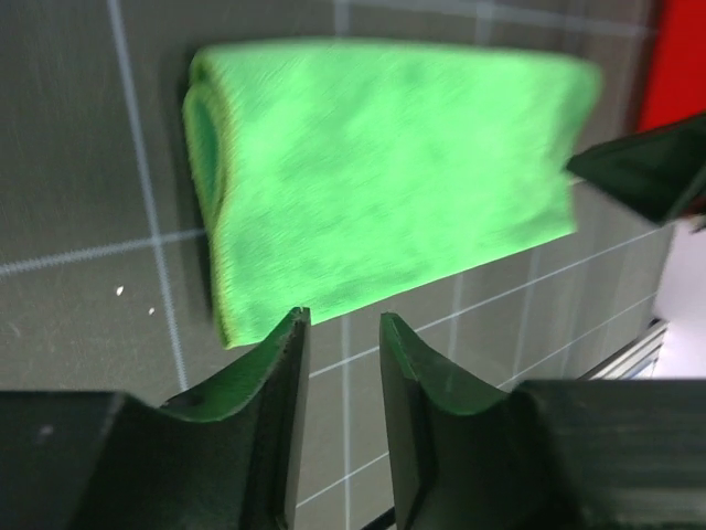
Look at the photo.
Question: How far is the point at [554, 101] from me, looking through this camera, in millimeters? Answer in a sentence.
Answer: From the viewpoint of this photo, the point at [554, 101] is 312 millimeters away.

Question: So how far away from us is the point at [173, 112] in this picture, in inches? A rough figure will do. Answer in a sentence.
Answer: The range from the camera to the point at [173, 112] is 7 inches.

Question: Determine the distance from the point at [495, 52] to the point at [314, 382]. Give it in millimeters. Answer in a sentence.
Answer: The vector from the point at [495, 52] to the point at [314, 382] has a length of 238 millimeters.

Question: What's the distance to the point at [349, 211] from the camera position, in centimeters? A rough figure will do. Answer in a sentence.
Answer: The point at [349, 211] lies at roughly 23 centimeters from the camera.

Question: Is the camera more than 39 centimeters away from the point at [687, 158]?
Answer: No

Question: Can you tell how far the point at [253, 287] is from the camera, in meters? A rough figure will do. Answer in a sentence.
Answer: Along the camera's viewing axis, the point at [253, 287] is 0.21 meters out.

